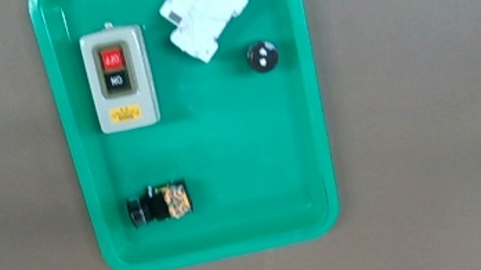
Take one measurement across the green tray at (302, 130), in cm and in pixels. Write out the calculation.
Actual size ≈ 26.3 cm
Edge pixels: (63, 130), (315, 73)
Apparent size = √((315 - 63)² + (130 - 73)²) = 258 px
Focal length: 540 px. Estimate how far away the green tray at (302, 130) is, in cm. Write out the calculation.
Distance from the camera = focal length × actual size / apparent size = 540 × 26.3 / 258 = 55.0 cm
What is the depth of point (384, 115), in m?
0.577
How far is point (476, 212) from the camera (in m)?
0.606
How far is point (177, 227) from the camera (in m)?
0.606
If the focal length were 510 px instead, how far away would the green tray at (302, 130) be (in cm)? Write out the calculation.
Distance from the camera = focal length × actual size / apparent size = 510 × 26.3 / 258 = 52.0 cm
